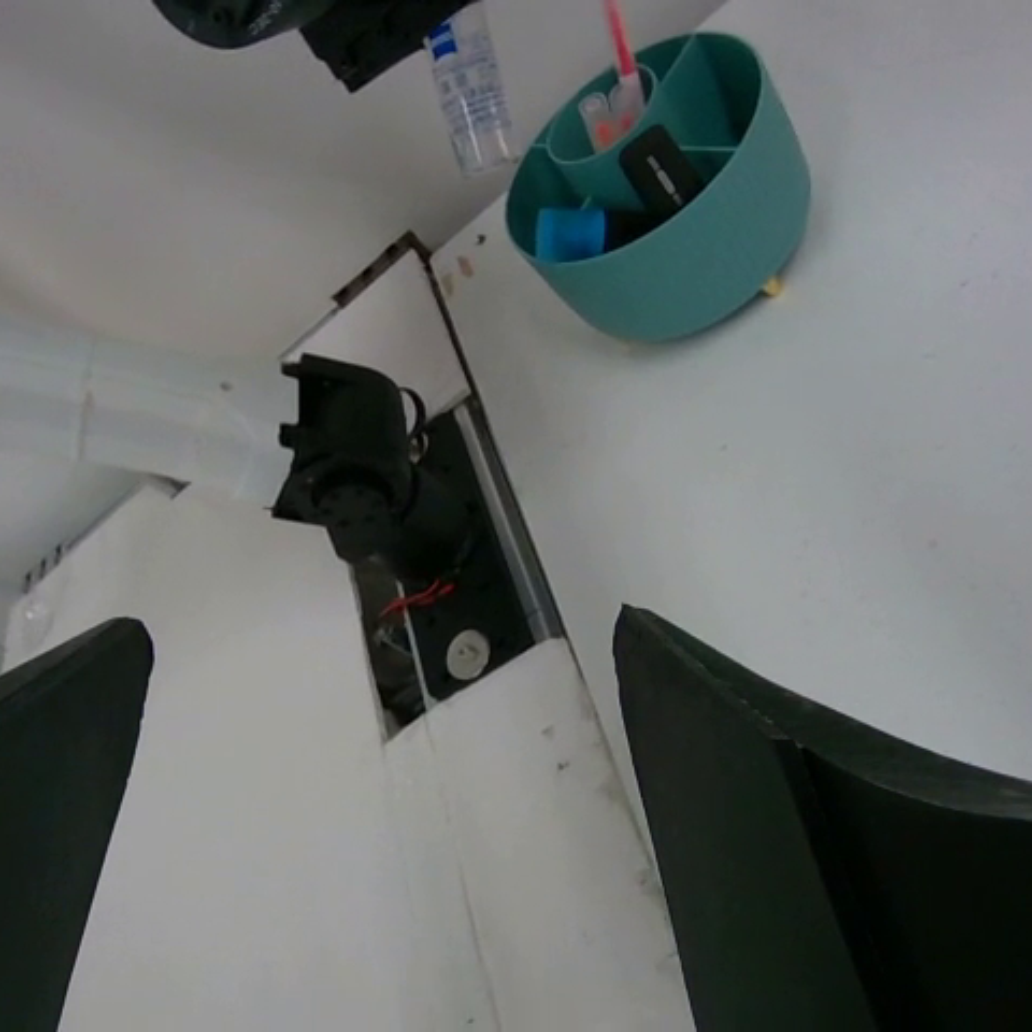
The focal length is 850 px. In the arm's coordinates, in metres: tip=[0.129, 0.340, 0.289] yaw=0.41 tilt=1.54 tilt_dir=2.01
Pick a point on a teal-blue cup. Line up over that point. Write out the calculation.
Teal-blue cup: at (661, 289)
Where the gripper would land: (847, 908)
Error right in the image ≈ 0.016 m, after correcting for the viewing angle (in raw pixels, the point is left of the landing spot)
Error up in the image ≈ 0.280 m
Image right, in the arm's axes = (cos(yaw), sin(yaw)) = (cos(0.41), sin(0.41)) = (0.917, 0.399)
Image up, in the arm's axes = (-sin(yaw), cos(yaw)) = (-0.399, 0.917)
Move = error right · image right + error up · image up = 0.016 · (0.917, 0.399) + 0.280 · (-0.399, 0.917) = (-0.097, 0.263) m
Goal = tip + move = (0.129, 0.340) + (-0.097, 0.263) = (0.032, 0.603) m
Distance to move = √((-0.097)² + 0.263²) = 0.280 m
Lined up before moving (within 0.02 m)? 0.280 ≥ 0.02, so no
